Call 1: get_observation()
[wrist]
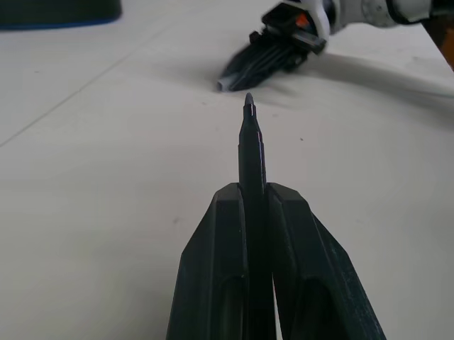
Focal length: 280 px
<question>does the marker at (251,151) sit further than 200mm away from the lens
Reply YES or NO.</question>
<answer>NO</answer>
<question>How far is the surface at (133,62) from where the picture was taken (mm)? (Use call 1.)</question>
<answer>Somewhere near 337mm.</answer>
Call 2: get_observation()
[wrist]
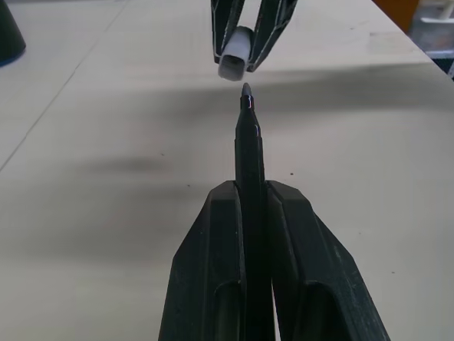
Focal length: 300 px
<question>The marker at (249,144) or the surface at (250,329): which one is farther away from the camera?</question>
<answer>That's the marker at (249,144).</answer>
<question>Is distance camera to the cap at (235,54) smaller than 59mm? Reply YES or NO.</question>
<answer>NO</answer>
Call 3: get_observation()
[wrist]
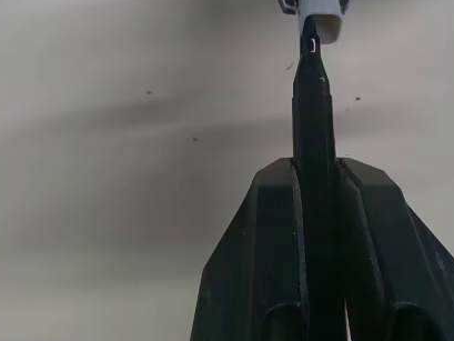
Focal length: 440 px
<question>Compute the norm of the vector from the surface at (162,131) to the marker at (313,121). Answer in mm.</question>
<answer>It's about 112mm.</answer>
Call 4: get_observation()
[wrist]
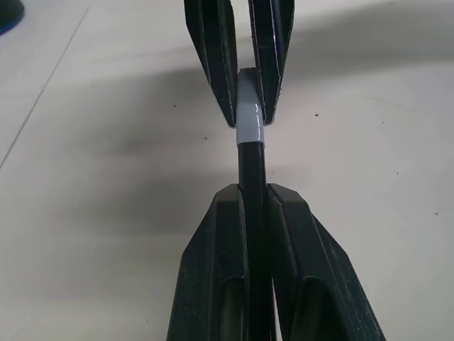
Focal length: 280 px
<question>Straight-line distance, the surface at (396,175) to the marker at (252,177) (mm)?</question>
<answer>Approximately 97mm.</answer>
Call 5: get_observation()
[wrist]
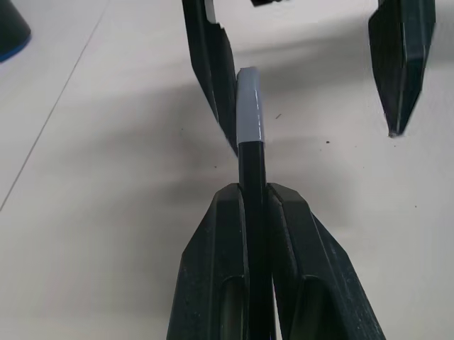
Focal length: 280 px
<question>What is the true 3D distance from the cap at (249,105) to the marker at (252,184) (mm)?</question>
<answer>About 32mm, straight-line.</answer>
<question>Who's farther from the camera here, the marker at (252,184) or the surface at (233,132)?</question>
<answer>Farther: the surface at (233,132)</answer>
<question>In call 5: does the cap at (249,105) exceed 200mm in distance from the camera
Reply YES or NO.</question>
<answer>NO</answer>
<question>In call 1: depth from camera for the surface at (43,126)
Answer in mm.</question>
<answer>Somewhere near 237mm.</answer>
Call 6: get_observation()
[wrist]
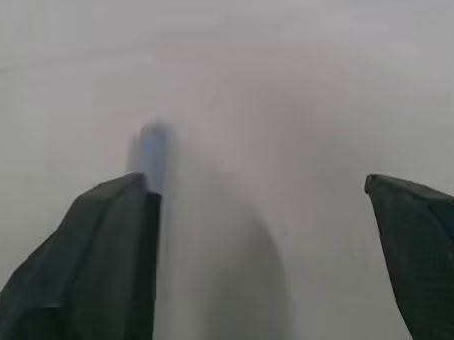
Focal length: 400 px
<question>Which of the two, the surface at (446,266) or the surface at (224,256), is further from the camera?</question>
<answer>I think the surface at (224,256).</answer>
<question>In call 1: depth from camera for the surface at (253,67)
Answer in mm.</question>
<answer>It's 278mm away.</answer>
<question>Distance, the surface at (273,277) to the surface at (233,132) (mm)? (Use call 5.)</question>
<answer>Looks like 62mm.</answer>
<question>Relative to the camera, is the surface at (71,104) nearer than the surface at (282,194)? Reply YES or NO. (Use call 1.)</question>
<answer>NO</answer>
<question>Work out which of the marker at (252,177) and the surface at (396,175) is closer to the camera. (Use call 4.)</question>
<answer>The marker at (252,177), I think.</answer>
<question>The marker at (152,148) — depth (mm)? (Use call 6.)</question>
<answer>Looks like 151mm.</answer>
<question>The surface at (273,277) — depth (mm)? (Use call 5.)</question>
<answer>About 76mm.</answer>
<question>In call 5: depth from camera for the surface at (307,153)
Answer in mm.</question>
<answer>168mm, roughly.</answer>
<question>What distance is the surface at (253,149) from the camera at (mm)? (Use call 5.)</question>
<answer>Its depth is about 99mm.</answer>
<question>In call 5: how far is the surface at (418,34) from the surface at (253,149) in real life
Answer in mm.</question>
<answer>I get 68mm.</answer>
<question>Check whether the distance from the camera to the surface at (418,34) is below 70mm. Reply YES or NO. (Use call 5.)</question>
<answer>NO</answer>
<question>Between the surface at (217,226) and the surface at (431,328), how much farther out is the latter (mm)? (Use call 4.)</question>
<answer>Just about 37mm.</answer>
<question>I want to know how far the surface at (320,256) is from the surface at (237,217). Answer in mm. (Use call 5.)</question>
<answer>It's about 22mm.</answer>
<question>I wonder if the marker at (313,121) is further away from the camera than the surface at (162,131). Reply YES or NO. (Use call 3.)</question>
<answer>NO</answer>
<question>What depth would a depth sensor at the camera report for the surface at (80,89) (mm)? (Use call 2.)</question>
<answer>Around 313mm.</answer>
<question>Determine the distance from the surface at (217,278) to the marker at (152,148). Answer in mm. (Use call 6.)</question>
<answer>I get 56mm.</answer>
